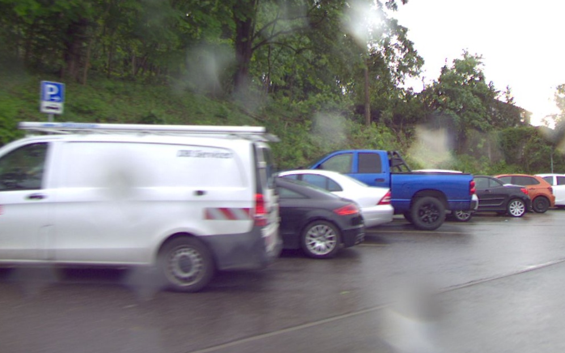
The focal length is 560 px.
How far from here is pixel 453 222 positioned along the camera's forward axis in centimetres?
1593

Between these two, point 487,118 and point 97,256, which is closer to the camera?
point 97,256

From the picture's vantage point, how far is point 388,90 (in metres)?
41.5

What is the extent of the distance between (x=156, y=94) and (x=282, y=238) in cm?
1448

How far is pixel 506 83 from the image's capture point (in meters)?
40.9

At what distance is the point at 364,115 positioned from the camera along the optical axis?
41.2 m

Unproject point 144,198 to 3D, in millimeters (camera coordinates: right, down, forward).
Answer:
(-1648, 251, 6689)

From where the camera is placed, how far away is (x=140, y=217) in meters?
6.68

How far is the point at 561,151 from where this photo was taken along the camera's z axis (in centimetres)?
3294

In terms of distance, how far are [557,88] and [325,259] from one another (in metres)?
29.9

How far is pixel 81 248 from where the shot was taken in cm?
679

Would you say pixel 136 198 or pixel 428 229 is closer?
pixel 136 198

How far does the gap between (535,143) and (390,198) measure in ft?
79.7

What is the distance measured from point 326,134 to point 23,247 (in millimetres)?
19847

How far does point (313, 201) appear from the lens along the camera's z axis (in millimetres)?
9344

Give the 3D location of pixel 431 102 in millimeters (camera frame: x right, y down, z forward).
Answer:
(10539, -5034, 39779)

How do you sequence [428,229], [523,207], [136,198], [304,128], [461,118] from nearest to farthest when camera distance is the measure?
[136,198]
[428,229]
[523,207]
[304,128]
[461,118]

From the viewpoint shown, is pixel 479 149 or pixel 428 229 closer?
pixel 428 229

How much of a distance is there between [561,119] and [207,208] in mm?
32566

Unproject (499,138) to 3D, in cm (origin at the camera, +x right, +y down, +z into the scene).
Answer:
(1425, -242, 3705)

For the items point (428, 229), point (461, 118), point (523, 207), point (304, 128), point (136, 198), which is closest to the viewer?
point (136, 198)

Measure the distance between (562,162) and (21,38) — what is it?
29310 mm

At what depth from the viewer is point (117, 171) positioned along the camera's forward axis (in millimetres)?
6816
